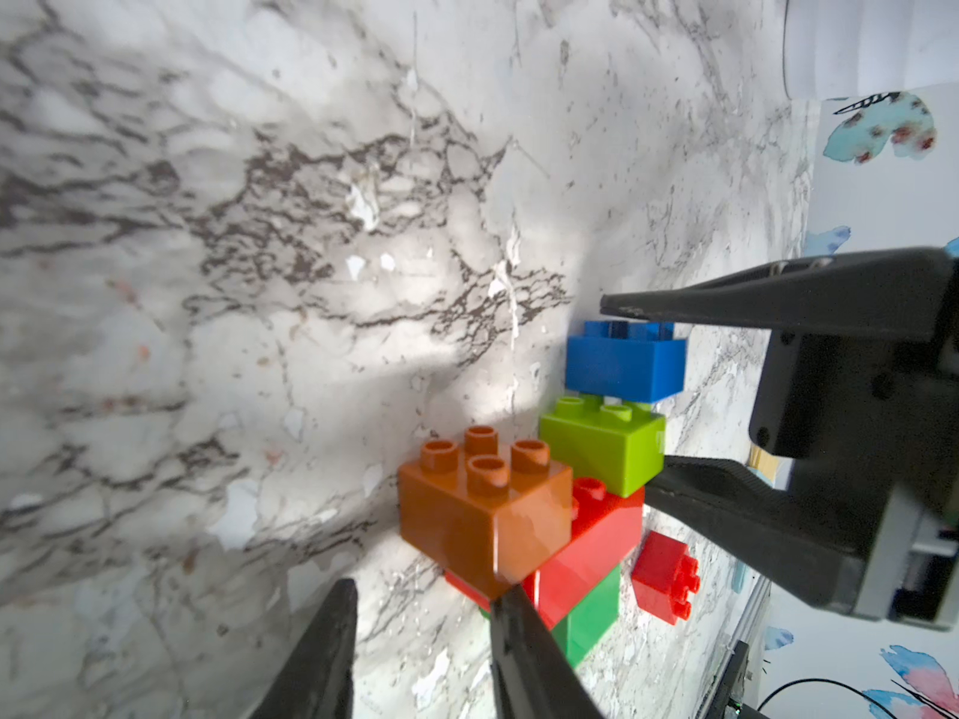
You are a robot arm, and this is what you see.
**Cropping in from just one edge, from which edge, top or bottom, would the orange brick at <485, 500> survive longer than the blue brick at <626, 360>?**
Top.

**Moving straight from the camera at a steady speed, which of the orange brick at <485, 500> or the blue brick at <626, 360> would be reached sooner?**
The orange brick.

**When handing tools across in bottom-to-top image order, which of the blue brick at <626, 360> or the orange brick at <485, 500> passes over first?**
The orange brick.

